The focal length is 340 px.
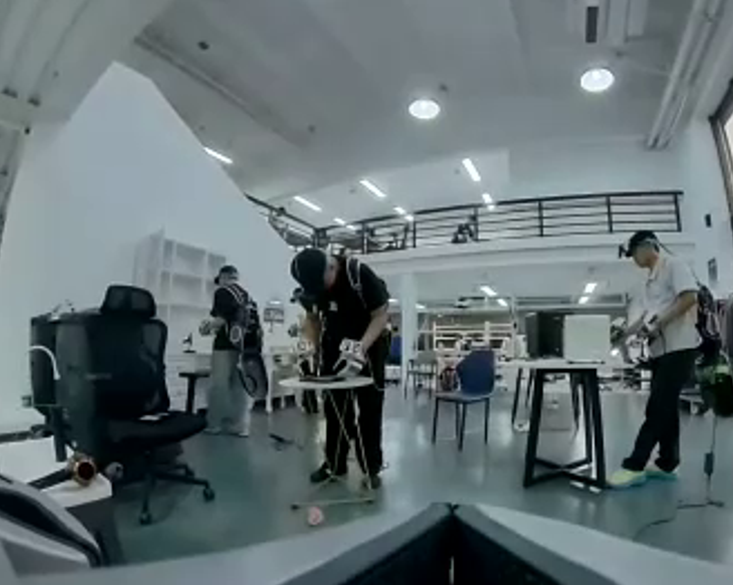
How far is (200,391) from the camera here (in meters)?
3.59

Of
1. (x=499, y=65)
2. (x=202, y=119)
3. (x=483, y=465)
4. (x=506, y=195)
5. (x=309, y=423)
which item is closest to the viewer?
(x=483, y=465)

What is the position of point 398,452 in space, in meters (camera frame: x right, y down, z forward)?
(0.200, 1.170, 2.303)

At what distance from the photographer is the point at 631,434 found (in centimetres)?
205.9

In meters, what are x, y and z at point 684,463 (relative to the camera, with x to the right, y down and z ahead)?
(1.951, 1.054, 1.319)

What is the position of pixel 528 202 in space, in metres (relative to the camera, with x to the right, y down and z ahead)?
(2.713, -1.647, 5.322)

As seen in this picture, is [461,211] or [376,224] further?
[376,224]

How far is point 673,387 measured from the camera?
4.083ft

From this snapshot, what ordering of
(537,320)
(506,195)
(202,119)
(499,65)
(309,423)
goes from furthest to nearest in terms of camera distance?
(202,119) → (506,195) → (499,65) → (309,423) → (537,320)

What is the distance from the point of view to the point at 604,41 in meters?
3.36

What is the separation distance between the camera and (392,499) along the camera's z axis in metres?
1.56

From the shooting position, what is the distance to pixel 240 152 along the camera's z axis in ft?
25.78

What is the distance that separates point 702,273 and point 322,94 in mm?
6950

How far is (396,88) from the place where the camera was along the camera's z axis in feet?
18.41

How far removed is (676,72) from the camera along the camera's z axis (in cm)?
279.3

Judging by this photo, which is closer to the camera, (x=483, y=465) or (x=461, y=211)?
(x=483, y=465)

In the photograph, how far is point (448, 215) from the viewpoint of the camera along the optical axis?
6.48 meters

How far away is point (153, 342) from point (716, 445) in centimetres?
391.5

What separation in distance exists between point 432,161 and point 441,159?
201mm

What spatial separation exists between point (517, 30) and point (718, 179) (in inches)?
138.92

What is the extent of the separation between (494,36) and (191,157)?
14.300 ft

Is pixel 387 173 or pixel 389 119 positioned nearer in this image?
pixel 389 119

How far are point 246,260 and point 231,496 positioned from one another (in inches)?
124.08
